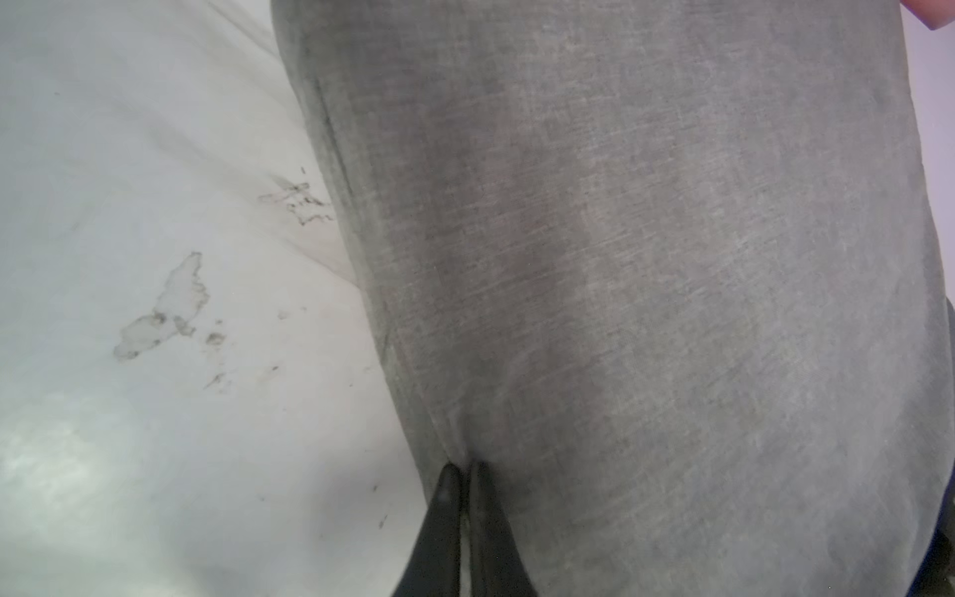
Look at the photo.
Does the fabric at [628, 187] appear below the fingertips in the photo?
No.

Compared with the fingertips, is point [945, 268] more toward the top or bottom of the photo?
Point [945, 268] is nearer the top of the photo than the fingertips.

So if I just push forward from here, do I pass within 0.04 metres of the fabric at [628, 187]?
no

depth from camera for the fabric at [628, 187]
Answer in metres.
The fabric at [628, 187] lies at roughly 0.105 metres from the camera.

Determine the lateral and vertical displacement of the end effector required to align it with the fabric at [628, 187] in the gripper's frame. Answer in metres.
The alignment correction needed for the fabric at [628, 187] in the end effector's frame is 0.049 metres to the right and 0.069 metres up.

